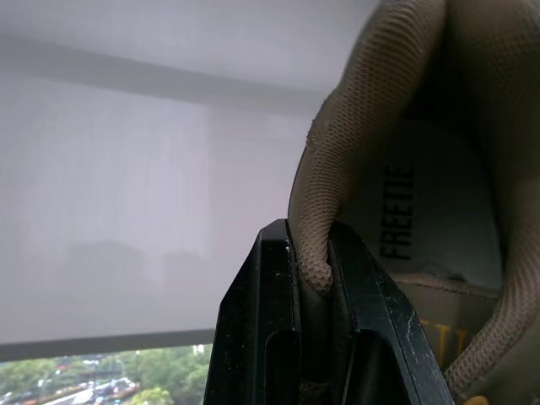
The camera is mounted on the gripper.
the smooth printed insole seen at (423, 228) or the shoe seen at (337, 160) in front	shoe
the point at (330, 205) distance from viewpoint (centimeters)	7.6
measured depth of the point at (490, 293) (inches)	3.5
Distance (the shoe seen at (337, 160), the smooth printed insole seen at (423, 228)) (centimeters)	4.9
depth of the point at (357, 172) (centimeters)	7.7
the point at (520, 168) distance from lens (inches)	3.2
